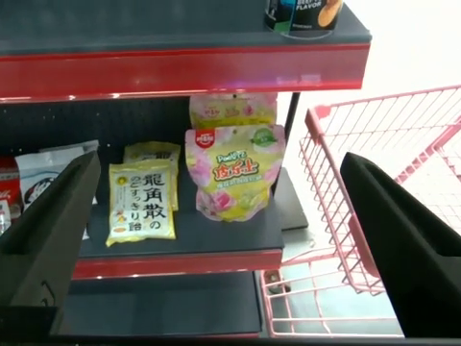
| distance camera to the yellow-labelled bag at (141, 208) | 64.0 centimetres |
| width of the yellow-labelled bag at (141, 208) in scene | 12.3 centimetres |
